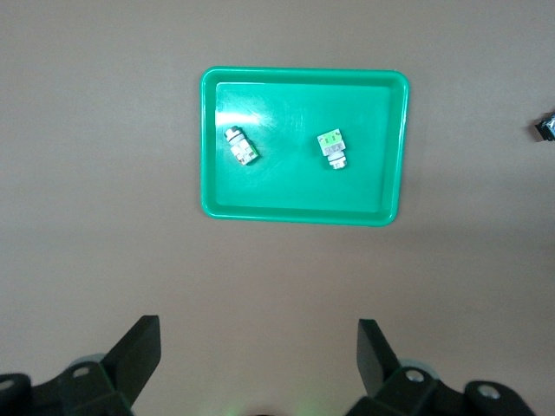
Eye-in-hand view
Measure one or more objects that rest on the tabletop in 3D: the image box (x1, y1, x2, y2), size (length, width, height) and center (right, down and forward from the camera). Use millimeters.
green plastic tray: [200, 67, 409, 226], [337, 255, 24], [38, -102, 572] mm

